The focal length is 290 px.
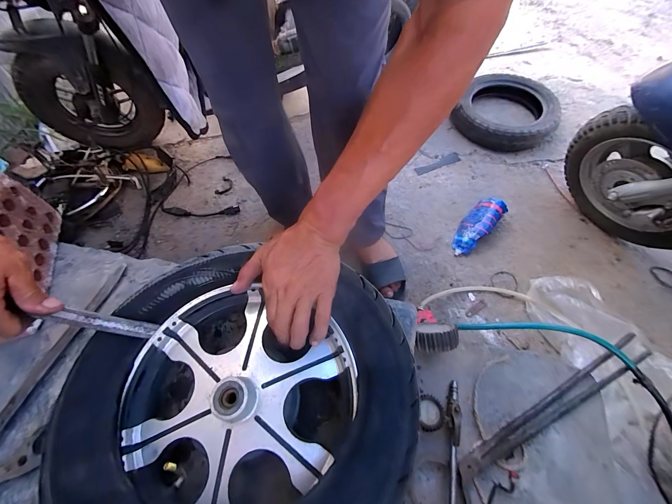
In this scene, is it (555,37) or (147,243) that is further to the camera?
(555,37)

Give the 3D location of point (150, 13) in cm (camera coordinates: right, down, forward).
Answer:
(-37.1, -47.6, 58.9)

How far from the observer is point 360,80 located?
0.441 metres

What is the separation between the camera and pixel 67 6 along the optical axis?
75.1 cm

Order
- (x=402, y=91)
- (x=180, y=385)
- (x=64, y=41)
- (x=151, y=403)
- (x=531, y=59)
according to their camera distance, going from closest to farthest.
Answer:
1. (x=402, y=91)
2. (x=151, y=403)
3. (x=180, y=385)
4. (x=64, y=41)
5. (x=531, y=59)

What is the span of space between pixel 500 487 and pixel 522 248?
2.242ft

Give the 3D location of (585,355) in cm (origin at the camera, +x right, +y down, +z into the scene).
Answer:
(59.6, 24.7, 70.4)

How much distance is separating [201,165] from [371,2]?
3.053 feet

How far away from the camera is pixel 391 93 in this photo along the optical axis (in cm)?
28.1

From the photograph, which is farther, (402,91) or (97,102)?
(97,102)

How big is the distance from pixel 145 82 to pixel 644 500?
156.0 cm

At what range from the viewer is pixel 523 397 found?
18.73 inches

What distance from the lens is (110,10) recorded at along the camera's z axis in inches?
19.36

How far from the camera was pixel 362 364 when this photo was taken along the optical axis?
321mm

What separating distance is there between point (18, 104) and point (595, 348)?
1.993 metres

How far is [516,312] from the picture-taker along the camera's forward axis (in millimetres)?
801

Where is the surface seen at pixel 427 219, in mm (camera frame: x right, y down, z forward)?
(302, -109, 975)

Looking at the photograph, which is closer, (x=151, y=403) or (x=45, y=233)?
(x=151, y=403)

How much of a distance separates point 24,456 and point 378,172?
529 millimetres

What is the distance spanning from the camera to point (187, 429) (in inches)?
12.44

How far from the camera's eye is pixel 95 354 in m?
0.338

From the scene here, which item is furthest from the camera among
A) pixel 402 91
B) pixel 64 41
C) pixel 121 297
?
pixel 64 41

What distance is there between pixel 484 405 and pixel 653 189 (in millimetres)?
667
